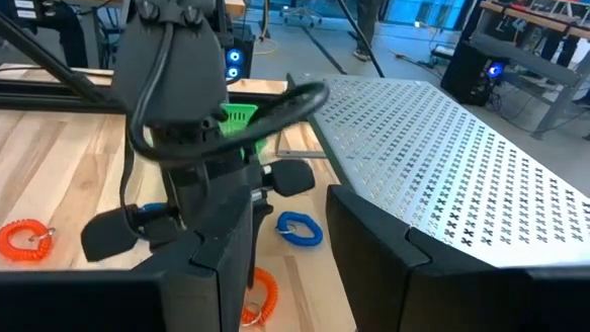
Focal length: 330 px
Query: how far forward must the claw go to be level with the orange coil near 17,254
[mm] Format: JSON
Result: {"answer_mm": 161}
Query: Relative to where the hand is now, is the orange coil near 17,254 left or right? Format: JSON
Result: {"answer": "left"}
